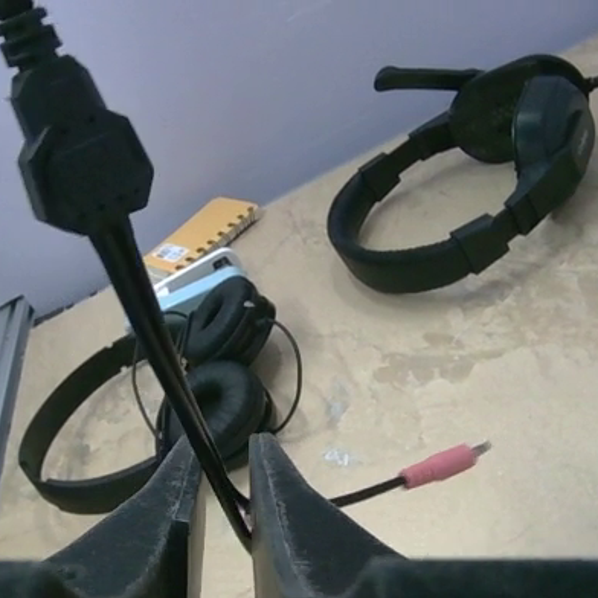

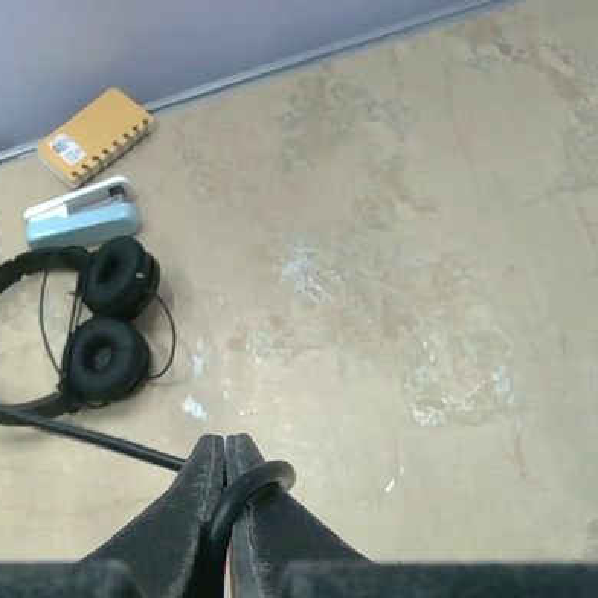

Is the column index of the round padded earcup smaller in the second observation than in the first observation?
yes
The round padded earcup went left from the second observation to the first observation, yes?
no
